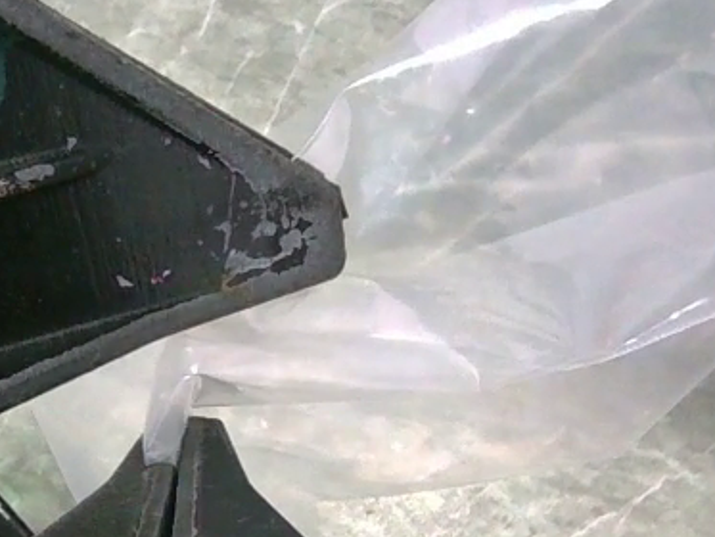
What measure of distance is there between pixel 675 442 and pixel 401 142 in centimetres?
13.4

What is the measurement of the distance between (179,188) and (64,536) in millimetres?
42

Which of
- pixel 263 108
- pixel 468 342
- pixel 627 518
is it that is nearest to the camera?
pixel 627 518

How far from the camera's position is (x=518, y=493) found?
0.947ft

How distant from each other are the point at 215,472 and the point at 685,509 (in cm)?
20.9

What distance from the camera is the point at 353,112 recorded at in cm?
31.7

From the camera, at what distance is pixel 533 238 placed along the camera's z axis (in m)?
0.293

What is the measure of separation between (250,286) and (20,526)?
31.2cm

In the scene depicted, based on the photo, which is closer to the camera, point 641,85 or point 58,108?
point 58,108

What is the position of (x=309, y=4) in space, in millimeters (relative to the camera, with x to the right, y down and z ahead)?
(-20, -100, 326)

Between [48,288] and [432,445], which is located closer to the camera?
[48,288]

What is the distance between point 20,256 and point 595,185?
228mm

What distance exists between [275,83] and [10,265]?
24.8 cm

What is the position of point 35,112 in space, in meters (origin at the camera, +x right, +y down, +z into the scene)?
(-0.036, -0.017, 0.089)

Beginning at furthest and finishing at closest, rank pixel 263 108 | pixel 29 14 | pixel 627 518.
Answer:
pixel 263 108 → pixel 627 518 → pixel 29 14

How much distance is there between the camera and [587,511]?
0.281 metres

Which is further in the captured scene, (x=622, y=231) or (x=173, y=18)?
(x=173, y=18)

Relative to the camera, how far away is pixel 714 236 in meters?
0.275

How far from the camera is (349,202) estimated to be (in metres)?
0.316

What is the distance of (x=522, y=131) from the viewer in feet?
0.973

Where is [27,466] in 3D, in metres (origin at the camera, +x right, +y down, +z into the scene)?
(-0.152, 0.091, 0.361)

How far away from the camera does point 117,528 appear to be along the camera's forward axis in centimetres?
8.6

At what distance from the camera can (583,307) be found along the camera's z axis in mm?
286
